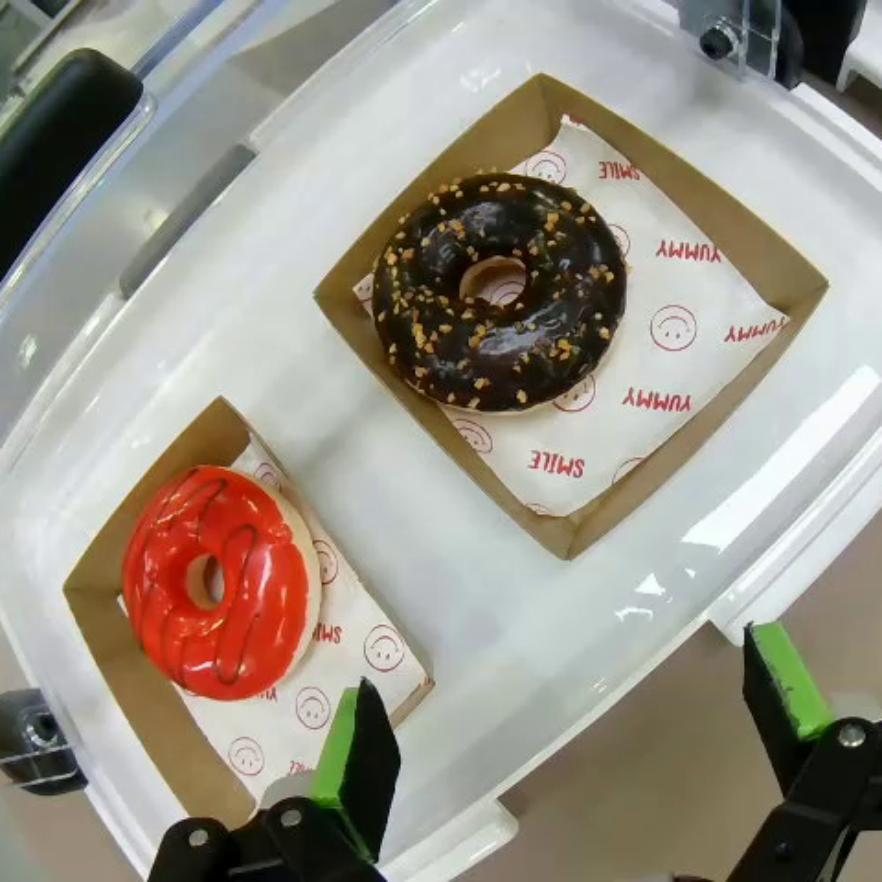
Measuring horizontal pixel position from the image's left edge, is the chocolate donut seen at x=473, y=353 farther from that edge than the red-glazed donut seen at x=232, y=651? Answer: Yes.
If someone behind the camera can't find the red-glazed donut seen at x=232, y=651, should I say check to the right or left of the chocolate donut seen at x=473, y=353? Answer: Left.
